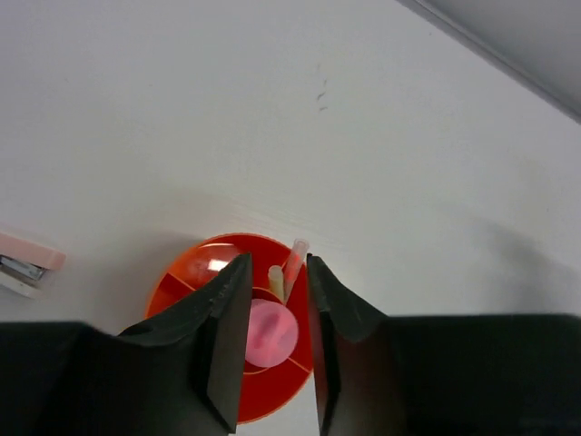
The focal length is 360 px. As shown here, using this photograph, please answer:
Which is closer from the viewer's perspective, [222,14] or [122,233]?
[122,233]

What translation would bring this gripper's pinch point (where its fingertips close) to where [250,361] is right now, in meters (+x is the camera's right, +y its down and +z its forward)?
(-0.022, 0.075, 0.082)

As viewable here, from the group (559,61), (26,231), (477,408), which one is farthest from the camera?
(559,61)

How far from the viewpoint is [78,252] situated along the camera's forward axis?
1.054 ft

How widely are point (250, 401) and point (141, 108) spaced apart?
298 millimetres

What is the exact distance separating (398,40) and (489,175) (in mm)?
257

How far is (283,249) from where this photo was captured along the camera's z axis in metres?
0.307

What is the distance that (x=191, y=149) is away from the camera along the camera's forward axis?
0.379 m

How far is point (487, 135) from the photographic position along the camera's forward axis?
0.583m

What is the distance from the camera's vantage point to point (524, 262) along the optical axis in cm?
57.3

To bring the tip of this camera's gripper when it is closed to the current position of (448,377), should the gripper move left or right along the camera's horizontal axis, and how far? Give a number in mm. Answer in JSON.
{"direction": "right", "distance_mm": 20}

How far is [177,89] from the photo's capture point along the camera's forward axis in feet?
1.257

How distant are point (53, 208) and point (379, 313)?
1.099ft

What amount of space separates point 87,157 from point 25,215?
73mm

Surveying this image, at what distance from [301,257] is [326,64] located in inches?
11.47

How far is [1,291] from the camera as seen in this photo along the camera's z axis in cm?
29.5

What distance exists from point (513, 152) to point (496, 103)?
0.293ft

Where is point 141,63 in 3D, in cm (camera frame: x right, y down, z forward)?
(-16.1, -16.3, 37.2)

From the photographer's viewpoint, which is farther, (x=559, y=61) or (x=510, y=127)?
(x=559, y=61)

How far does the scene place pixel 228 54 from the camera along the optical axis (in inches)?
16.32

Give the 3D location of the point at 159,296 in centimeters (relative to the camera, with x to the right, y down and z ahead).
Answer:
(-10.4, 6.0, 27.4)

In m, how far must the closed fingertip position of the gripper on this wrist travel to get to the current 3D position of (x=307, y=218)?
0.275

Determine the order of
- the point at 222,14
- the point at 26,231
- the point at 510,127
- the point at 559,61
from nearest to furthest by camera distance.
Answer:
the point at 26,231 → the point at 222,14 → the point at 510,127 → the point at 559,61

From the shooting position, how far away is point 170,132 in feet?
1.222

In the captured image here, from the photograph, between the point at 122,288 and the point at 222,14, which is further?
the point at 222,14

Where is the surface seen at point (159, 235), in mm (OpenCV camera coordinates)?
(-133, 17, 352)

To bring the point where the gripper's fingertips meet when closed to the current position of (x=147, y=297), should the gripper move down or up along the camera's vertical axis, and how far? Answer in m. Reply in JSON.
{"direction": "down", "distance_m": 0.057}
